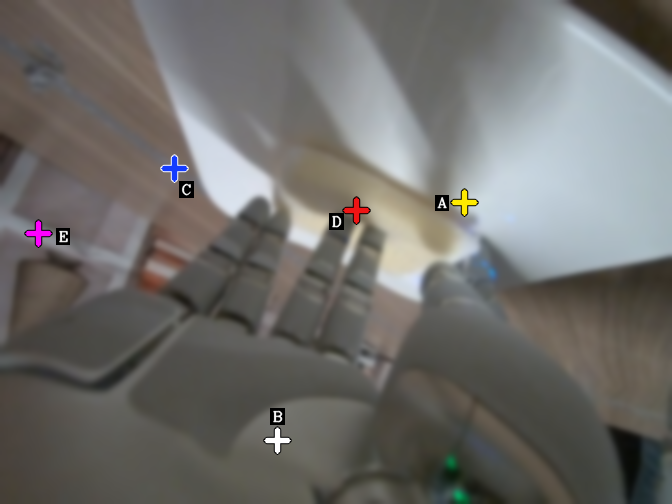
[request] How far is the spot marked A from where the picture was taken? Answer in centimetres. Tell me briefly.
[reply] Roughly 13.4 cm from the viewpoint.
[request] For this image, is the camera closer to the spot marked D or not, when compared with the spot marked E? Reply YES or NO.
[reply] YES
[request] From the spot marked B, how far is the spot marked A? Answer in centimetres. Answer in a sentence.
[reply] That's roughly 11.5 cm.
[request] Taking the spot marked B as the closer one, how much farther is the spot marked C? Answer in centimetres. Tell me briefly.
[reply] Roughly 21.5 cm.
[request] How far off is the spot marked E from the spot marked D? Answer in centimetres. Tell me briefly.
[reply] Best guess: 46.3 cm.
